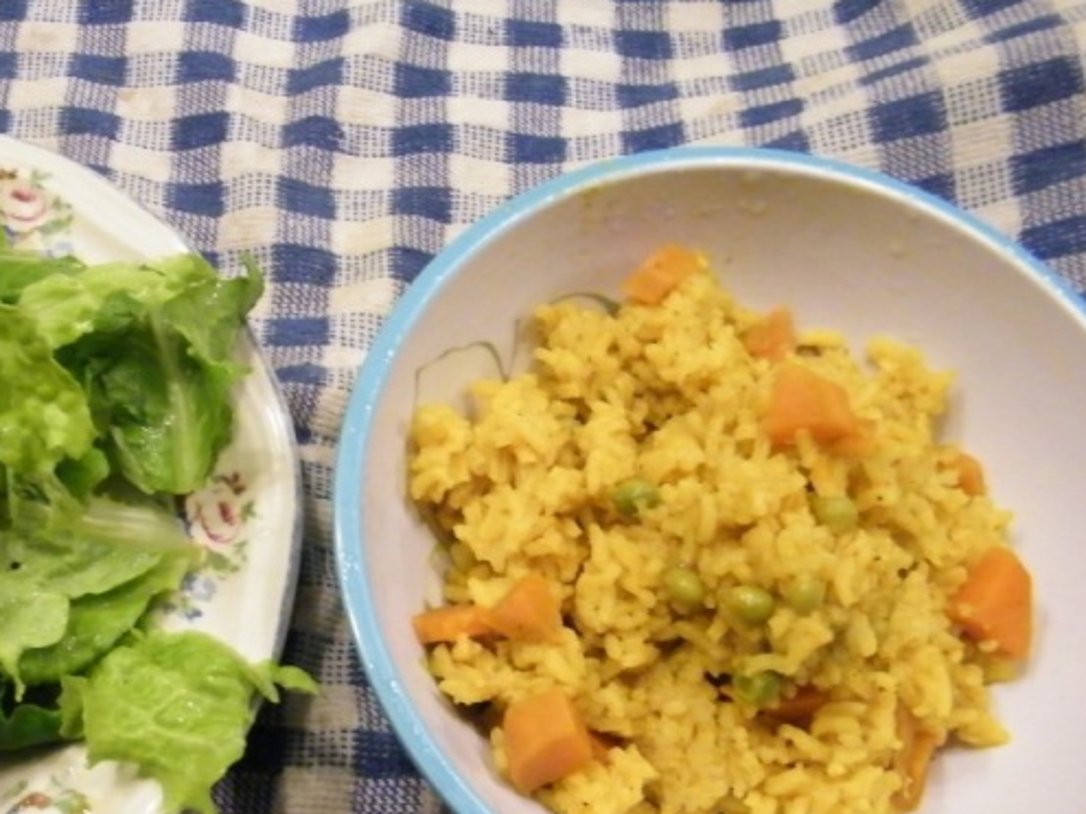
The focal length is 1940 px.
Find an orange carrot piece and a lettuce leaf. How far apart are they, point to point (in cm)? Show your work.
Orange carrot piece: at (997, 605), depth ≈ 42.3 cm
Lettuce leaf: at (174, 710), depth ≈ 43.0 cm
Gap in the image plane ≈ 18.1 cm
Depth gap = 43.0 - 42.3 = 0.7 cm
Straight-line distance = √(gap in the image plane² + depth gap²) = √(18.1² + 0.7²) = 18.1 cm
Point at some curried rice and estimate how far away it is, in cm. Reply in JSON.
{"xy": [717, 576], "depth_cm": 40.3}
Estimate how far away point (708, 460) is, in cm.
41.4
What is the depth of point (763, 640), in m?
0.401
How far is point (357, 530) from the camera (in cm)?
41.2
